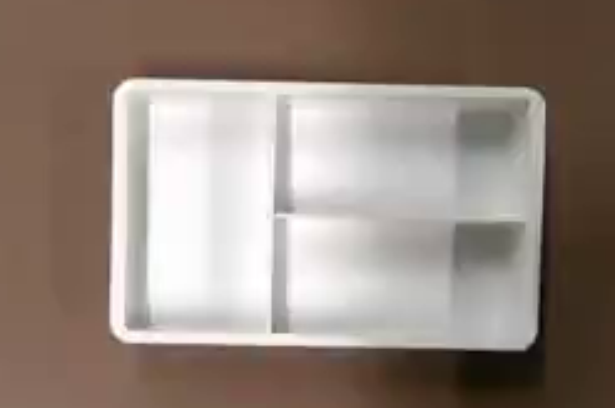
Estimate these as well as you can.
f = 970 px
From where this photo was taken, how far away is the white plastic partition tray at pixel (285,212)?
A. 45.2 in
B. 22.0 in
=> B
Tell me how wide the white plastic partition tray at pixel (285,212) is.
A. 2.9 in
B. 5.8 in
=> B
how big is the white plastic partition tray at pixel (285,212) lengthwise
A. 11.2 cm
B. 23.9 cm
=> B
